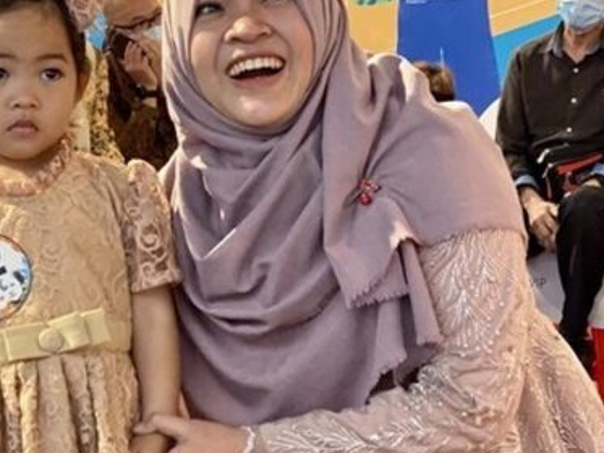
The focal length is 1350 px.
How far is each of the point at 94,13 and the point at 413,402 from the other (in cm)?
60

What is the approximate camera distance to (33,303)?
4.95 ft

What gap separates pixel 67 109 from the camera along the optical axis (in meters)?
1.59

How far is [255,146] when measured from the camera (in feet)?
5.06

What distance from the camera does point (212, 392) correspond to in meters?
1.58

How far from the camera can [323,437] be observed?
1467 mm

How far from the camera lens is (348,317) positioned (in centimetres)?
151

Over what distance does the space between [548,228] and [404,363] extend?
305cm

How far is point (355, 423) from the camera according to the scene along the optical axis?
1.47m

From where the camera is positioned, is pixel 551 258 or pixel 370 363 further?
pixel 551 258

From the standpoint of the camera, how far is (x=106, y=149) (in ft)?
9.59

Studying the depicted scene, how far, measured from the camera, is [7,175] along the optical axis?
156 cm

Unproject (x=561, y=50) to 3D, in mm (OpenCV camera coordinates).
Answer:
(900, -612, 4773)

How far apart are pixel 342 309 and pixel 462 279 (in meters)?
0.14

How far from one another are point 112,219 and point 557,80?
3397 mm

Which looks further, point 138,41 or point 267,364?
point 138,41

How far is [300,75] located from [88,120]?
138 cm

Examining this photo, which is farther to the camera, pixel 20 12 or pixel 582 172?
pixel 582 172

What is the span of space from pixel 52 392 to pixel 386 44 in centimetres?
466

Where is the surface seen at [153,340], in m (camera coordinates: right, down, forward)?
(-0.17, 0.13, 1.55)

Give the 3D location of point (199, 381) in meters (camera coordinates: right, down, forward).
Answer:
(-0.12, 0.18, 1.59)
